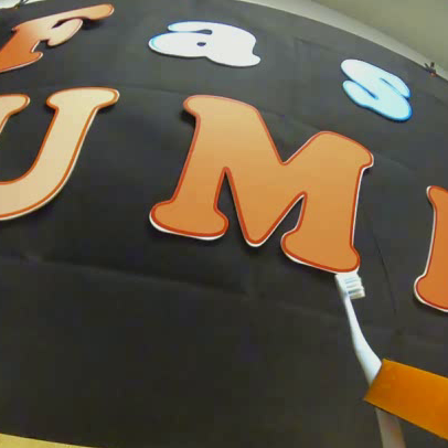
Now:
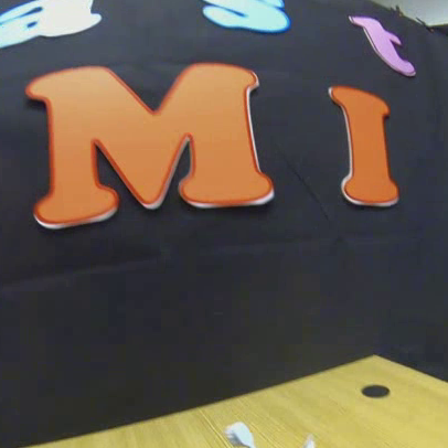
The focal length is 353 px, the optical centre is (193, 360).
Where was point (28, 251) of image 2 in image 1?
[128, 243]
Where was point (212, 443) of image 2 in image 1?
out of view
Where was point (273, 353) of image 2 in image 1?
[310, 418]
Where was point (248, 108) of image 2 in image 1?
[359, 185]
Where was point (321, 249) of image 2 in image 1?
[381, 332]
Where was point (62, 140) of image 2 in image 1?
[199, 157]
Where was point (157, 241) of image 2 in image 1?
[245, 278]
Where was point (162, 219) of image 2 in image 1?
[258, 260]
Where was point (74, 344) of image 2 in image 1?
[131, 347]
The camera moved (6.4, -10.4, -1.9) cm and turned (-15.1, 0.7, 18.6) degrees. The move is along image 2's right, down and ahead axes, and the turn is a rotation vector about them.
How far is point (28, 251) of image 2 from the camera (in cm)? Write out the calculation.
Same point in image 1: (128, 243)
Lens distortion: too large to triangulate
Estimated depth ≈ 48.4 cm
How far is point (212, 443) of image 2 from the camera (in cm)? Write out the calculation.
Same point in image 1: out of view, so can't triangulate
Estimated depth ≈ 59.5 cm
